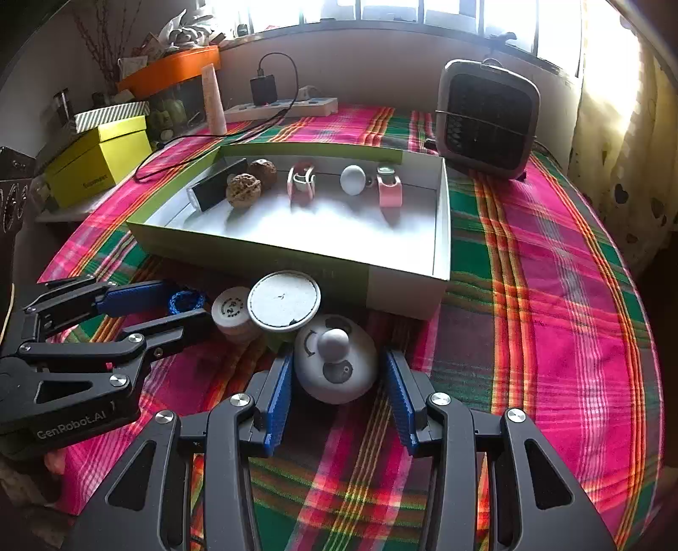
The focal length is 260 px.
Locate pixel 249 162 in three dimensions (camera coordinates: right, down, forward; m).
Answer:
(-0.097, -0.135, 0.257)

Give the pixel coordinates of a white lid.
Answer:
(282,299)

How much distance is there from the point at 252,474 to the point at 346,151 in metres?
0.251

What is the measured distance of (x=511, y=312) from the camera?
0.455 feet

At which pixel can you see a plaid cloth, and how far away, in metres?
[529,296], 0.145 metres

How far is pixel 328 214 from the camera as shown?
0.202 m

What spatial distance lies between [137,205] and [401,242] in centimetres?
32.9

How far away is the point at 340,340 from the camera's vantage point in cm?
10.5

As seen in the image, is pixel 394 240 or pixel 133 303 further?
pixel 394 240

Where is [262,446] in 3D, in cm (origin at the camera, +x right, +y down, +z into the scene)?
(-2.2, 4.8, 6.4)

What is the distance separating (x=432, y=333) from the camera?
0.135 meters

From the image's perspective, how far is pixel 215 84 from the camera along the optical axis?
31.7 cm

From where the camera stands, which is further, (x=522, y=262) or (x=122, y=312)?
(x=522, y=262)

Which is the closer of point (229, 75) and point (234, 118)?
point (234, 118)

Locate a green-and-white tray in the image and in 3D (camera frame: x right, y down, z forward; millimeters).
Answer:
(406, 288), at (33, 2, 121)

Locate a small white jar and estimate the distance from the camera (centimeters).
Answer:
(231, 309), 12.8 centimeters

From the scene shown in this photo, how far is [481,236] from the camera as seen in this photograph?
0.601 feet

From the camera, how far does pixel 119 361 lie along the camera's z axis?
0.244 ft

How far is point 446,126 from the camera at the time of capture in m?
0.236

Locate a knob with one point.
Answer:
(334, 364)

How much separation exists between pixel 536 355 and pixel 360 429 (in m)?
0.111

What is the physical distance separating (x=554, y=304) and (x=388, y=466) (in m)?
0.156

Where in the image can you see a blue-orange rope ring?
[185, 299]
